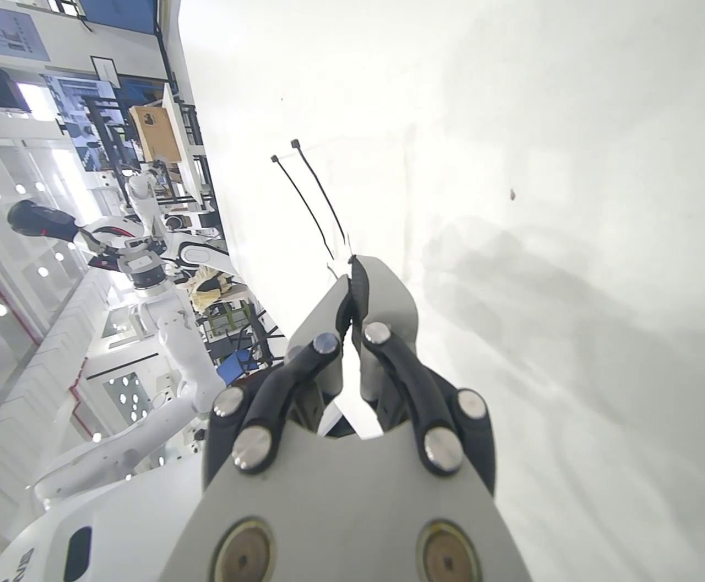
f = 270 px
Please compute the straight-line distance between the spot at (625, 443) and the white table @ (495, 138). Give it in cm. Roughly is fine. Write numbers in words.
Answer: thirteen centimetres
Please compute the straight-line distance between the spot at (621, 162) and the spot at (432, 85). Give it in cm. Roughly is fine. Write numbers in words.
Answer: eight centimetres
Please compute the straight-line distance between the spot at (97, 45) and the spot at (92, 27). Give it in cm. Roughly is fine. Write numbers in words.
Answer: eighteen centimetres
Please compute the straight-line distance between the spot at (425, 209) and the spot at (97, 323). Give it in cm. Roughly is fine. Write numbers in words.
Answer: six hundred nine centimetres
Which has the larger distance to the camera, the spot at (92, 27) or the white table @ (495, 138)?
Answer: the spot at (92, 27)
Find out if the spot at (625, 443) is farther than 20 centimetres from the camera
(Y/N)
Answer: N
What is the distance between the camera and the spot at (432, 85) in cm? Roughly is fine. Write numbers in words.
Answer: twelve centimetres
